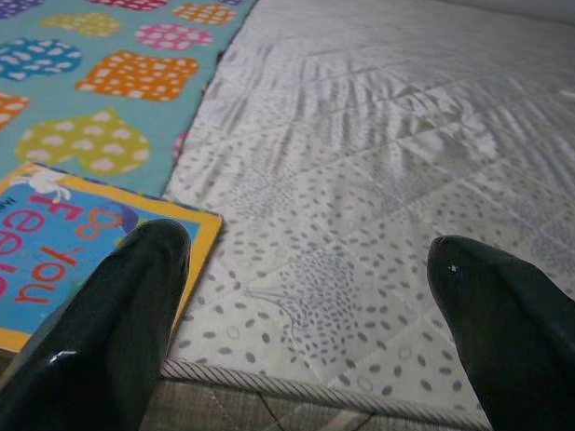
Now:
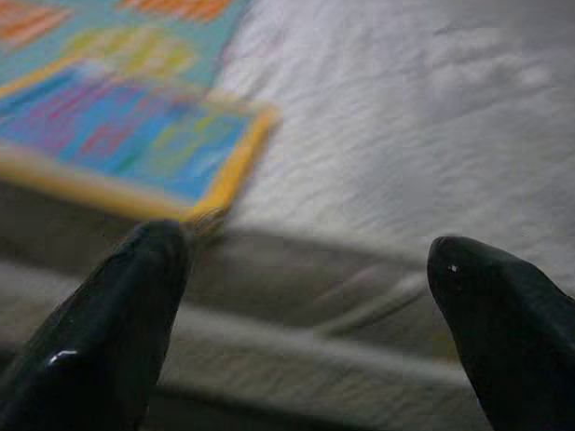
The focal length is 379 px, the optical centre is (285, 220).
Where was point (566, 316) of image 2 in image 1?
on the gripper
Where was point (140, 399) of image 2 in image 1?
on the gripper
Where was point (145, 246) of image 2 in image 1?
on the gripper
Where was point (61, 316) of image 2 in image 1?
on the gripper
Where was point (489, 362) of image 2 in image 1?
on the gripper
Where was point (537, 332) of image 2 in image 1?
on the gripper
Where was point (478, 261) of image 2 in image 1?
on the gripper
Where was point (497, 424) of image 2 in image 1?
on the gripper
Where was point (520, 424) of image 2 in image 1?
on the gripper
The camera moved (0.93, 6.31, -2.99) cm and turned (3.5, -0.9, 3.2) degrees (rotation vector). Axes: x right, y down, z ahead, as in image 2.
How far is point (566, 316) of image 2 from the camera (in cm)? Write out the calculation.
Same point in image 1: it moves with the camera, so can't triangulate
Estimated depth: about 6.2 cm
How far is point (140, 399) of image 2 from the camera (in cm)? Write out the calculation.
Same point in image 1: it moves with the camera, so can't triangulate
Estimated depth: about 7.5 cm
